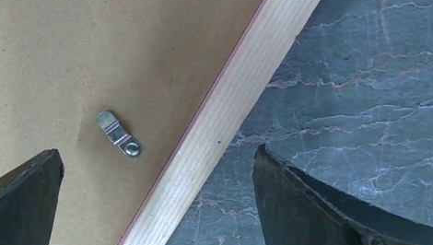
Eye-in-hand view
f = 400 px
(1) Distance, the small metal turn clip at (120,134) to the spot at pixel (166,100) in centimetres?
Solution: 2.4 cm
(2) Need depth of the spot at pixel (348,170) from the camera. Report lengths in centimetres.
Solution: 17.6 cm
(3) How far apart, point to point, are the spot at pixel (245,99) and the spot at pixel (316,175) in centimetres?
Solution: 4.6 cm
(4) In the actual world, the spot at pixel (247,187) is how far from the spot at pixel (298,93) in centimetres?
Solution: 4.6 cm
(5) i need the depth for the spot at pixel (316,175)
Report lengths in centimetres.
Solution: 17.7 cm
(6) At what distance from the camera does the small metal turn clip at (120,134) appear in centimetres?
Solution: 16.3 cm
